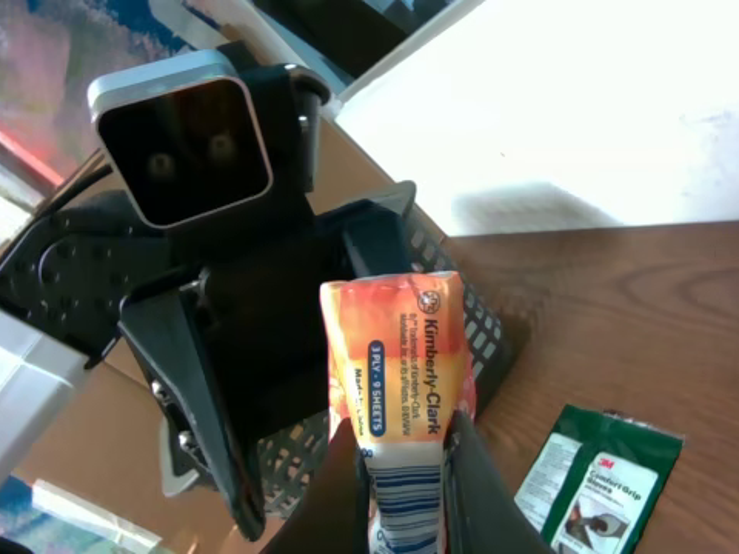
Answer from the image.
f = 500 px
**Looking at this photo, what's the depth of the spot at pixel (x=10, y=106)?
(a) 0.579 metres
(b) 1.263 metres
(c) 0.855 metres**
(c) 0.855 metres

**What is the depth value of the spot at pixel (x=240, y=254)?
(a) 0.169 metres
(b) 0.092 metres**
(a) 0.169 metres

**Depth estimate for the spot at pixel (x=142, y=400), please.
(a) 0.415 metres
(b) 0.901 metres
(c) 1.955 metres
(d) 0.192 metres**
(b) 0.901 metres

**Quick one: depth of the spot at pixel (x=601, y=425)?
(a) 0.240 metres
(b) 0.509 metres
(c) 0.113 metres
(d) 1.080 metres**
(b) 0.509 metres

